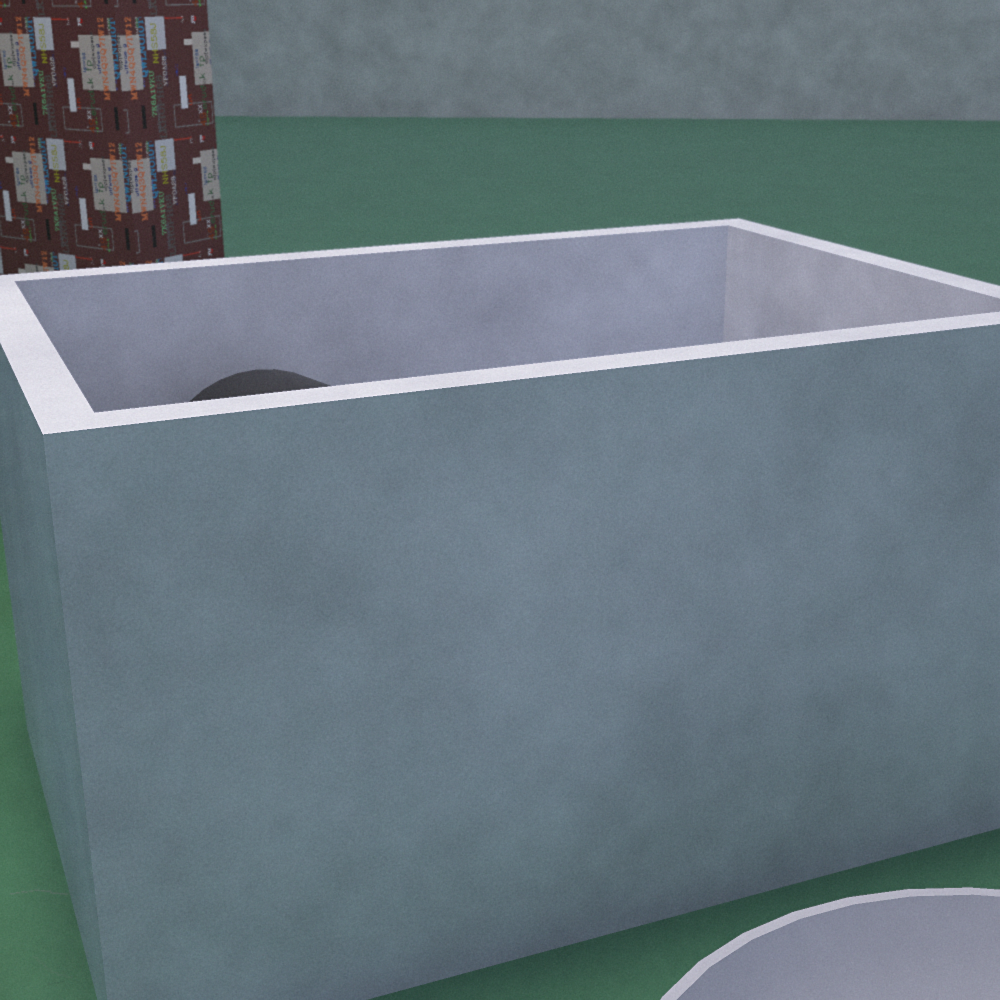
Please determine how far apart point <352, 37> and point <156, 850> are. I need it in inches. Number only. 110.8
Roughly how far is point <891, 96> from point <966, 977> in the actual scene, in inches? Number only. 107.9
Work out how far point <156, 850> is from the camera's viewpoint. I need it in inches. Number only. 14.5
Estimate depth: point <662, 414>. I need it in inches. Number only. 15.2
